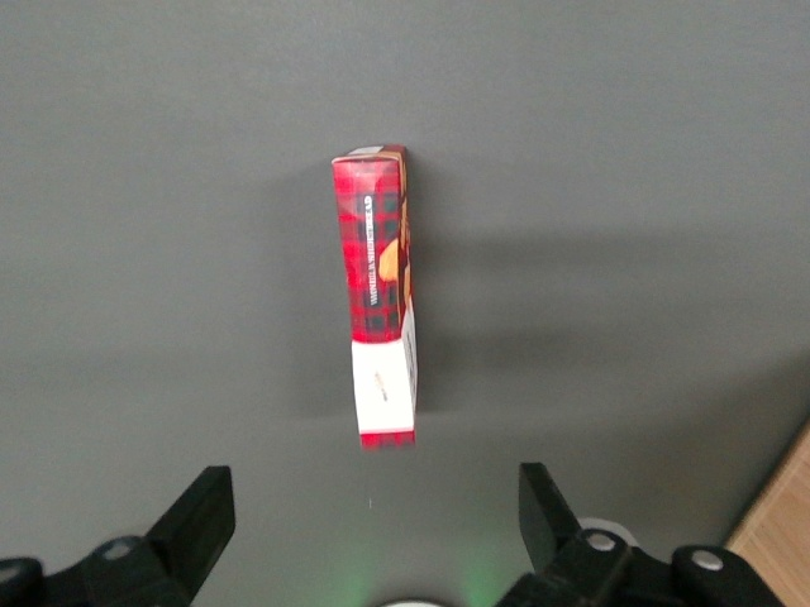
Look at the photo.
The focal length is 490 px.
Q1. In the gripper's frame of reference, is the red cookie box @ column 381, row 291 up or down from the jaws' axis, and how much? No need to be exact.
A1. Up: 0.04 m

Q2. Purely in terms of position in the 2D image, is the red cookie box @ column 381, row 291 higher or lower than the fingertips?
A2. Higher

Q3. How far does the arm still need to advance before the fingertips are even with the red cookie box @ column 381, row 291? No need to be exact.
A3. Around 0.16 m

